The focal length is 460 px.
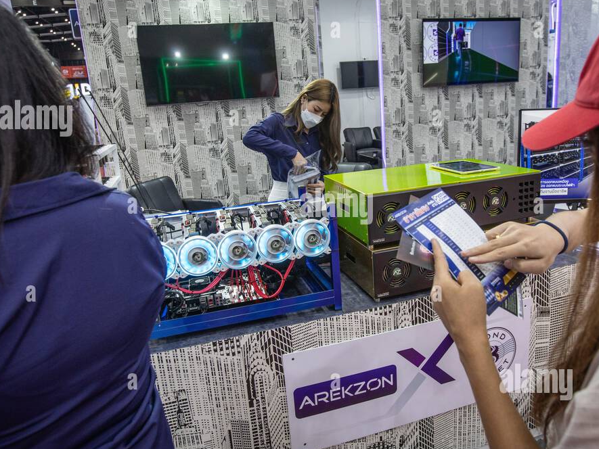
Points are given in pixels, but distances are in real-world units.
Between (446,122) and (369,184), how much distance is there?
14.3 ft

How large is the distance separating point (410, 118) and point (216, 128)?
2.21 m

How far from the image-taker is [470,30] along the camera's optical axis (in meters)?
5.23

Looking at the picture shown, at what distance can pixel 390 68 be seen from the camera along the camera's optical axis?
16.9 ft

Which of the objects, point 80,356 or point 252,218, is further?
point 252,218

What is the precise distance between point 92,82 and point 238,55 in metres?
1.40

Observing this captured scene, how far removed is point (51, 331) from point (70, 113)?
1.18 feet

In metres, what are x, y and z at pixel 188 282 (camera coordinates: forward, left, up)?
(1.51, 0.35, -0.19)

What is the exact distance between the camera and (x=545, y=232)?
119 centimetres

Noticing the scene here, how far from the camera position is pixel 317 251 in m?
1.44

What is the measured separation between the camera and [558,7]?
5.48 m

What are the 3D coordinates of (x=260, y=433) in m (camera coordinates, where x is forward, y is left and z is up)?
(1.55, 0.13, -0.71)

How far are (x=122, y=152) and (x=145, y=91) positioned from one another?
0.63 meters

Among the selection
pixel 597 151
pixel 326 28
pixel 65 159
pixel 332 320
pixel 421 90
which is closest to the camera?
pixel 597 151

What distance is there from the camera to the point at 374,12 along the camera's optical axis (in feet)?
25.5

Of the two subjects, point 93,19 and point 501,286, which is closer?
point 501,286

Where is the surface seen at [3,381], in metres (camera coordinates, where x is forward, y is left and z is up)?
(0.65, 0.40, -0.21)

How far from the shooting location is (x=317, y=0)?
720 centimetres

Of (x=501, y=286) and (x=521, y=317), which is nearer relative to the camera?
(x=501, y=286)

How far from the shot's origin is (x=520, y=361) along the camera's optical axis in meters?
1.75

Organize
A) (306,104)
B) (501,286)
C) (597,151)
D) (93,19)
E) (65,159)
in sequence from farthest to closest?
(93,19) > (306,104) > (501,286) > (65,159) > (597,151)

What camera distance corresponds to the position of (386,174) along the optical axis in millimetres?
1725

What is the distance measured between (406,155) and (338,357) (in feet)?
13.9
